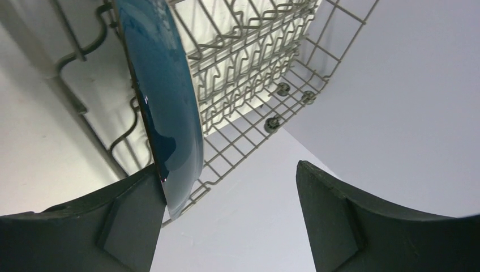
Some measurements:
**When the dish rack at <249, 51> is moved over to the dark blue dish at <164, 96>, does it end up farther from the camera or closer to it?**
Closer

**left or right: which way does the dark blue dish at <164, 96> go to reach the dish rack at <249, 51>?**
Right

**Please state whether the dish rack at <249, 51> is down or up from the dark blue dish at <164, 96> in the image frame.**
Up

